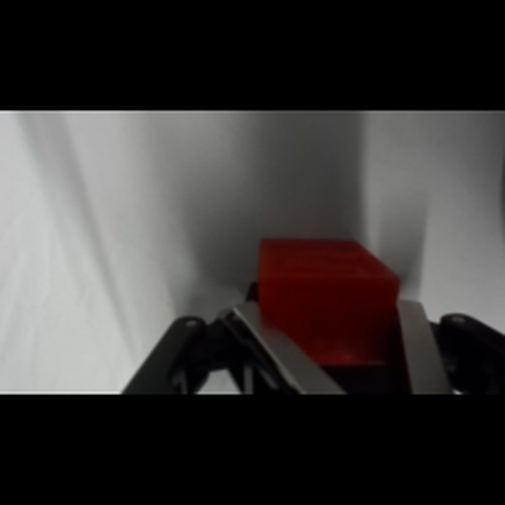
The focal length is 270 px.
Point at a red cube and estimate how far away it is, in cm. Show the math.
Position in the image: (334, 300)
Endpoints: (260, 303), (395, 303)
Apparent size = 395 - 260 = 135 px
Physical size ~ 5.0 cm
Depth = focal length * physical size / apparent size = 270 * 5.0 / 135 = 10.0 cm
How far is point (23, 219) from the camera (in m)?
0.15
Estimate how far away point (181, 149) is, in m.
0.14
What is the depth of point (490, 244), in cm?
14.7
